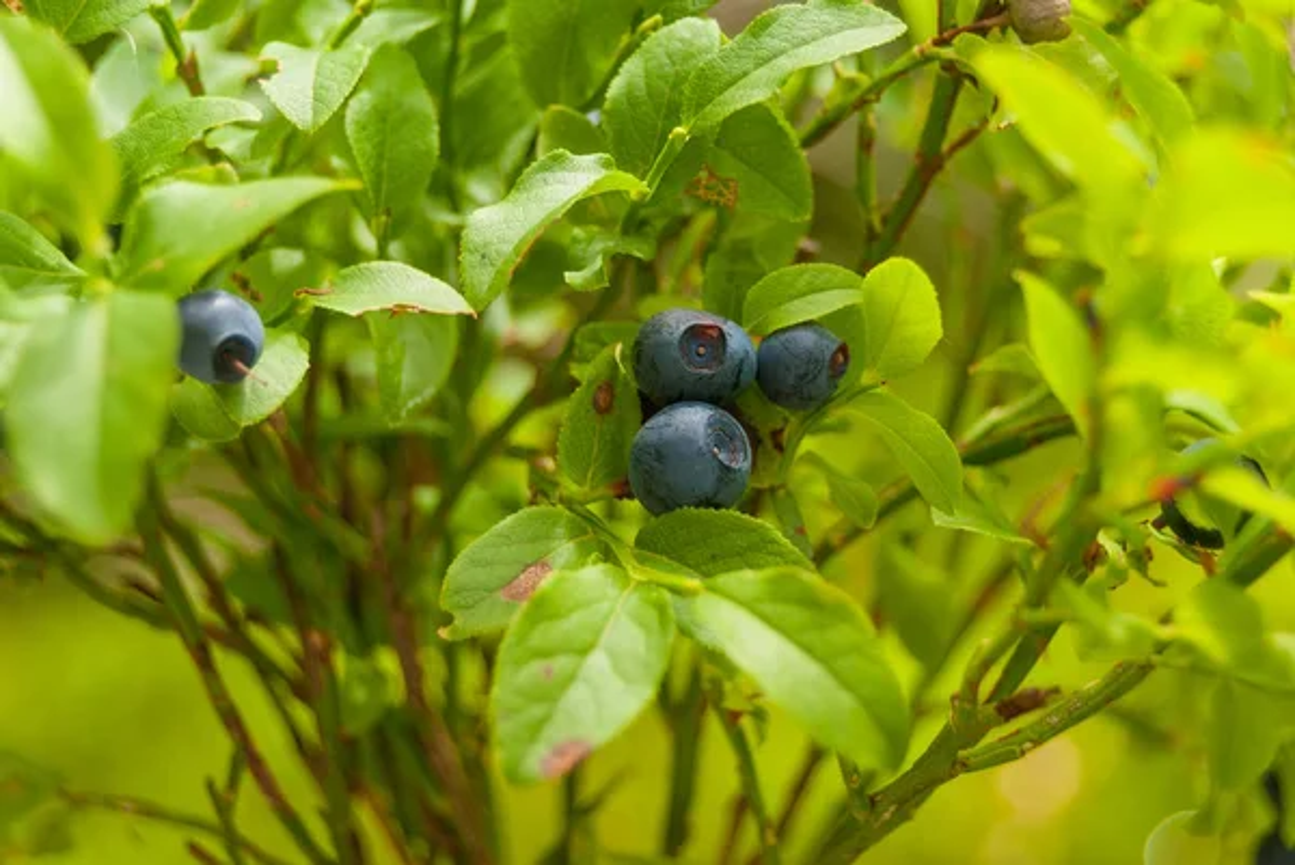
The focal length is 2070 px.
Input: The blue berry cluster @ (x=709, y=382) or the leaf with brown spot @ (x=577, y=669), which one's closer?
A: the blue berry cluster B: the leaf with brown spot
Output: B
